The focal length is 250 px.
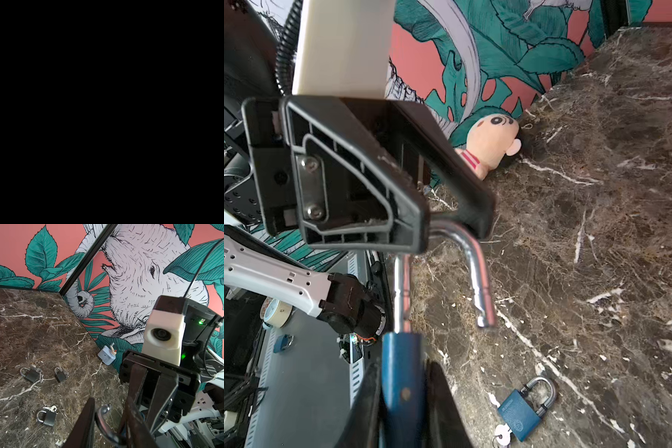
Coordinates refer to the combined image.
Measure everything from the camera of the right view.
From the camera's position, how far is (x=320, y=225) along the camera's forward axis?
0.354 ft

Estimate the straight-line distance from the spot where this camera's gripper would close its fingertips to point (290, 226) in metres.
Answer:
0.092

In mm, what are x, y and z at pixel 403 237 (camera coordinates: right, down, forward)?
(-14, 4, 78)

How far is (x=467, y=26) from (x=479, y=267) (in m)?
0.619

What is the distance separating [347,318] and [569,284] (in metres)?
0.346

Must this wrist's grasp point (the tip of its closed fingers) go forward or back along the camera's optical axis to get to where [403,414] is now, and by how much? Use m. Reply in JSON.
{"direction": "back", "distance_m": 0.026}

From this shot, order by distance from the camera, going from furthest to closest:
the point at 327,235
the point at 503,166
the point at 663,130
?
1. the point at 503,166
2. the point at 663,130
3. the point at 327,235

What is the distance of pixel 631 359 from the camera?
308 mm

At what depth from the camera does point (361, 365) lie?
0.475 metres

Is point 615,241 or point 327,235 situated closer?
point 327,235

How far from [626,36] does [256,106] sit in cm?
73.2

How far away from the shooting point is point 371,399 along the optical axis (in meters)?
0.066

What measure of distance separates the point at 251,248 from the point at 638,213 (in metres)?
0.586

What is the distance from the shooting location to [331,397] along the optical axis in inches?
18.52

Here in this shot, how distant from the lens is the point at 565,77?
637 millimetres

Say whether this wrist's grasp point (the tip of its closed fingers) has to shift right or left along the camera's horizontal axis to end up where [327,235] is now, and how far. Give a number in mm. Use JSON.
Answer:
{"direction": "left", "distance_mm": 35}

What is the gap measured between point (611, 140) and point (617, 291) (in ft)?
0.822

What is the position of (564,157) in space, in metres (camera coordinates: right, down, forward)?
(0.203, -0.112, 0.511)

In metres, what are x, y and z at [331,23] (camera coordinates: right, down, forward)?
(-0.052, -0.083, 0.105)

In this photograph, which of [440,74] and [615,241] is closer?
[615,241]

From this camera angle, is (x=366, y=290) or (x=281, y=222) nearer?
(x=281, y=222)

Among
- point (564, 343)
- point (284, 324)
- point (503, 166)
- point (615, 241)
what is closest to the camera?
point (564, 343)

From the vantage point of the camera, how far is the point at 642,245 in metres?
0.368

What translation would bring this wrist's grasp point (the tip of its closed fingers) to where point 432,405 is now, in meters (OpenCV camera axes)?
(0.015, -0.008, -0.024)

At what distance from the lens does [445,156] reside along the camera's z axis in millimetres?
100

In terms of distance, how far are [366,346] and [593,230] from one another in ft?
1.457

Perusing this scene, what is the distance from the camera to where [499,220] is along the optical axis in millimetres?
504
